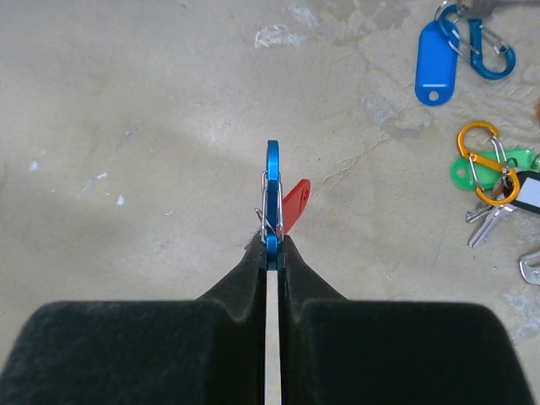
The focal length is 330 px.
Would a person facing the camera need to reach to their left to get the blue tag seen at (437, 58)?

yes

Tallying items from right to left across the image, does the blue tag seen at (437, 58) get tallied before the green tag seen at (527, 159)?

no

